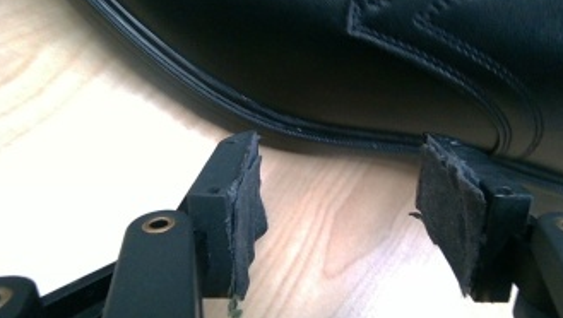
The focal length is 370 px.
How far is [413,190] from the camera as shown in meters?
0.16

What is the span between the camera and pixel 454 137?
0.12 meters

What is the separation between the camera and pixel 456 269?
0.285 ft

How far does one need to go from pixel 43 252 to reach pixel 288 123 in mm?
85

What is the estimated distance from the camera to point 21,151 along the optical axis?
122mm

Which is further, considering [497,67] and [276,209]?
[276,209]

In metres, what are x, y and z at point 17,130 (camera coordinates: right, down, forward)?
(-0.085, -0.009, 0.124)

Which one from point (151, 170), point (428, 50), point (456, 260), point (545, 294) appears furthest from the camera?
point (151, 170)

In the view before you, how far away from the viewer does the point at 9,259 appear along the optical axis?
11.1 centimetres

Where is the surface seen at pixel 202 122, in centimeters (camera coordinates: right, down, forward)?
(-3.0, -1.4, 14.4)

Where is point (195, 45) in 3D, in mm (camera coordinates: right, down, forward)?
(-28, -38, 126)

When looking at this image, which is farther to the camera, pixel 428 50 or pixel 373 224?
pixel 373 224

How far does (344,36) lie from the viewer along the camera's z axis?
0.11m

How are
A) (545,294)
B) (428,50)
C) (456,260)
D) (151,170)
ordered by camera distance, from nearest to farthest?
(545,294) → (456,260) → (428,50) → (151,170)

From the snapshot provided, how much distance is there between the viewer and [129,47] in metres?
0.13

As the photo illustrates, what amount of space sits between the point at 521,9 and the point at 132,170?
0.428 ft

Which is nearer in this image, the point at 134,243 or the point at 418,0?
the point at 134,243

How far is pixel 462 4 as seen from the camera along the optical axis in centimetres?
10.2

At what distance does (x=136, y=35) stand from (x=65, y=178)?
51 millimetres

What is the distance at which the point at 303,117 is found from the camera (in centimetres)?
12.7

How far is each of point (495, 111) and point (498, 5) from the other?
0.03 m
